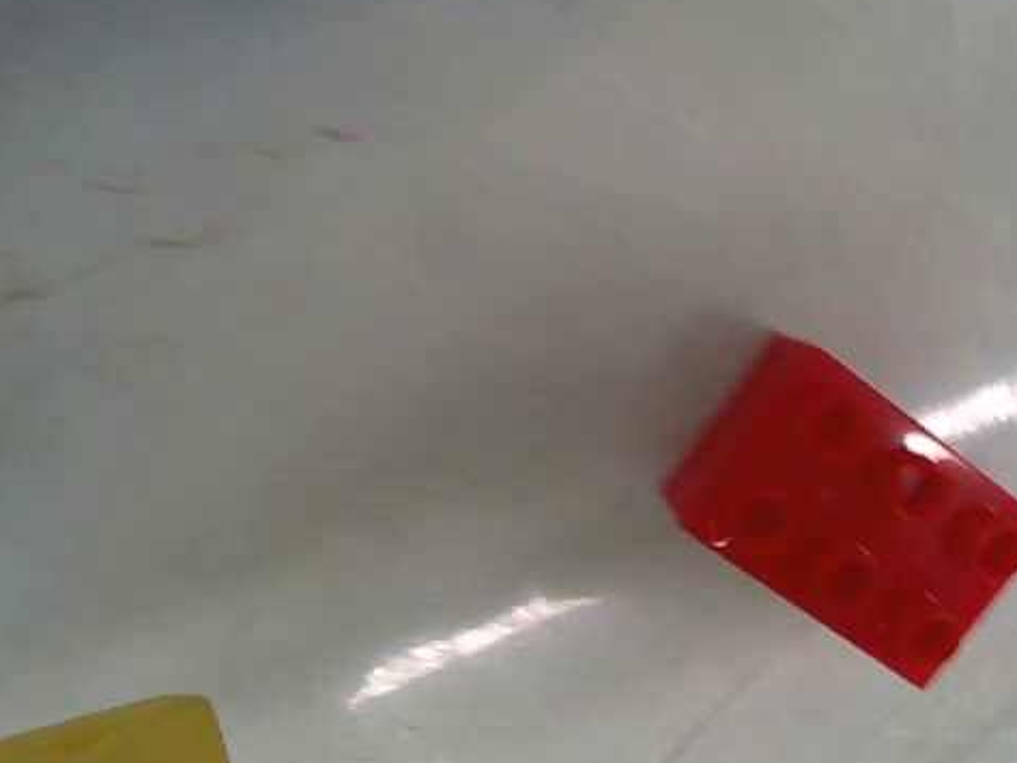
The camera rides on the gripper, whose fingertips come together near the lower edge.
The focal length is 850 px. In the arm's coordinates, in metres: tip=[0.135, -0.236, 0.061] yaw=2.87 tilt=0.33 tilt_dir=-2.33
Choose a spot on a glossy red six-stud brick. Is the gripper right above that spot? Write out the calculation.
Glossy red six-stud brick: pixel (854, 510)
Where the gripper would land: (596, 592)
Error right in the picture ≈ 0.033 m
Error up in the picture ≈ 0.018 m
Picture right, in the arm's axes = (cos(yaw), sin(yaw)) = (cos(2.87), sin(2.87)) = (-0.963, 0.268)
Picture up, in the arm's axes = (-sin(yaw), cos(yaw)) = (-0.268, -0.963)
Move = error right × picture right + error up × picture up = 0.033 × (-0.963, 0.268) + 0.018 × (-0.268, -0.963) = (-0.037, -0.008) m
Target = tip + move = (0.135, -0.236) + (-0.037, -0.008) = (0.098, -0.244) m
Distance to move = √((-0.037)² + (-0.008)²) = 0.038 m
Lined up (within 0.02 m)? 0.038 ≥ 0.02, so no
